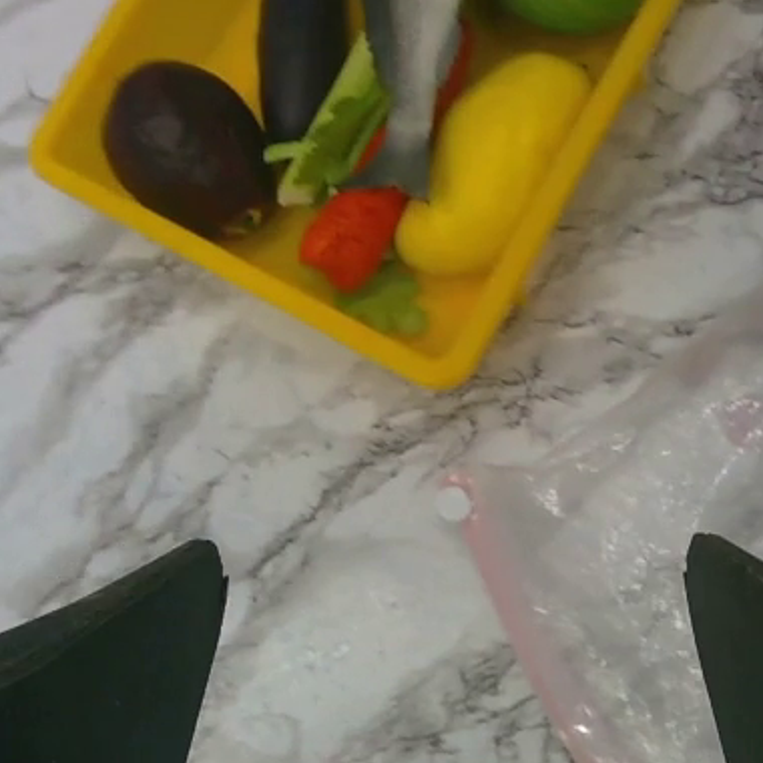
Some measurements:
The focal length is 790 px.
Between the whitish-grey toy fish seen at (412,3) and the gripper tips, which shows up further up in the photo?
the whitish-grey toy fish seen at (412,3)
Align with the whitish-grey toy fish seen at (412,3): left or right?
left
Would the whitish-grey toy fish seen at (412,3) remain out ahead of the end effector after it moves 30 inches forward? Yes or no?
no
